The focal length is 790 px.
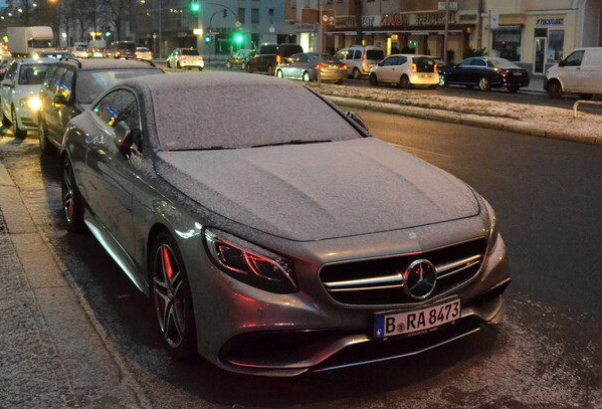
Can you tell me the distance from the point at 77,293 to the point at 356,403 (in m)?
2.53

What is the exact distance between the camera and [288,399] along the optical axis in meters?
3.90

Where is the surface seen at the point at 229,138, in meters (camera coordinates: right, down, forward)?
(-0.48, -0.45, 5.33)

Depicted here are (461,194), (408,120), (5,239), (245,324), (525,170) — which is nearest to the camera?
(245,324)

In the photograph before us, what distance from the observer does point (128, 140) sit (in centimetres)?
526

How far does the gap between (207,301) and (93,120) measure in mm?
3265

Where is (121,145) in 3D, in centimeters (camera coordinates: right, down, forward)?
(-119, -39, 524)

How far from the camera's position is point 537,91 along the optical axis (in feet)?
108

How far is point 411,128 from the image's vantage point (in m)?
17.9

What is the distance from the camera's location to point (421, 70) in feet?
111

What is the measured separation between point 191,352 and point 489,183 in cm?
681

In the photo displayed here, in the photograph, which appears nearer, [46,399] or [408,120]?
[46,399]

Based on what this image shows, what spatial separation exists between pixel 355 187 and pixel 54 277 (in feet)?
8.76

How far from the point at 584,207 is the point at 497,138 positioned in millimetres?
7423

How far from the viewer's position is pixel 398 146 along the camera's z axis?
14247mm

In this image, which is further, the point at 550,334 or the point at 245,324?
the point at 550,334

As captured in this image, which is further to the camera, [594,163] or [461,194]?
[594,163]

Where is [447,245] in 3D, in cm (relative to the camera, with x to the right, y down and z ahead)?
(74, 21, 397)

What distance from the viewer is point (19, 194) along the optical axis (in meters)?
9.12

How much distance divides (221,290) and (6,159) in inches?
379

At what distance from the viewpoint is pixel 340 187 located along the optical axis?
4.40 m

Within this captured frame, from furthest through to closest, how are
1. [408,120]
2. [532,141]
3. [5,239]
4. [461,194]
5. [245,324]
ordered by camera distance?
[408,120]
[532,141]
[5,239]
[461,194]
[245,324]

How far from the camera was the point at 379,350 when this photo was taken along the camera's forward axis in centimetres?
384
